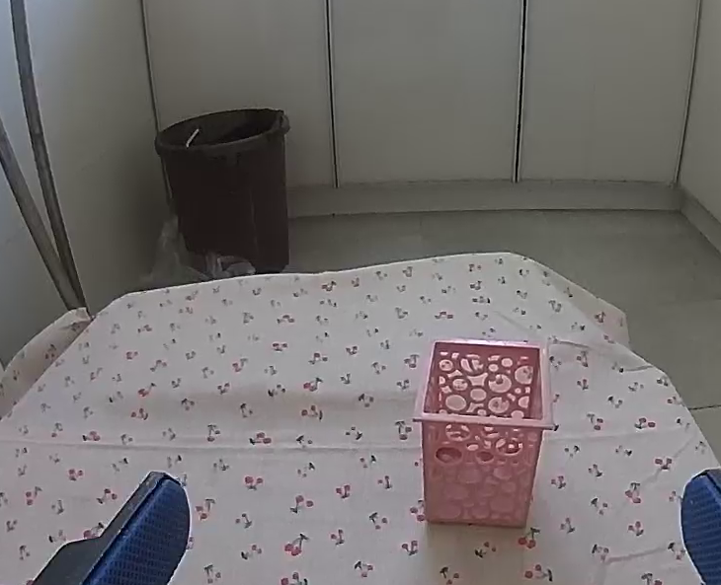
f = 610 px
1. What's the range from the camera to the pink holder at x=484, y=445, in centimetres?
about 32.9 centimetres
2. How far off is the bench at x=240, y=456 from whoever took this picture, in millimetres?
about 444 millimetres
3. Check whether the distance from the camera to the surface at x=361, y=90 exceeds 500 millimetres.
yep
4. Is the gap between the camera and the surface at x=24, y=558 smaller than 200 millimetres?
nope
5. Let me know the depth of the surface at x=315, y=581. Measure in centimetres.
about 34.7 centimetres
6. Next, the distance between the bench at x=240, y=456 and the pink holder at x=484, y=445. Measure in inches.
about 7.9 inches
